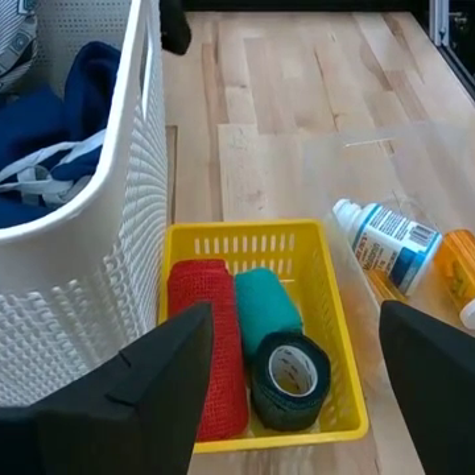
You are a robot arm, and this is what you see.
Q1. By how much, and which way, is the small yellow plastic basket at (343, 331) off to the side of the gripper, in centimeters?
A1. Right: 4.2 centimeters.

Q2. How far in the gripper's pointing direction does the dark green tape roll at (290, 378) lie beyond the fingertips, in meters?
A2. 0.122 meters.

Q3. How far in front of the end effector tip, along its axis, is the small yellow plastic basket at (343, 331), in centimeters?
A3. 13.9 centimeters.

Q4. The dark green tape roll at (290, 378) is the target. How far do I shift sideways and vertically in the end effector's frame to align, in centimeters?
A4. Right: 0.8 centimeters, then down: 11.2 centimeters.

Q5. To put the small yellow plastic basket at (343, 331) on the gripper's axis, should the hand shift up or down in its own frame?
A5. Down.

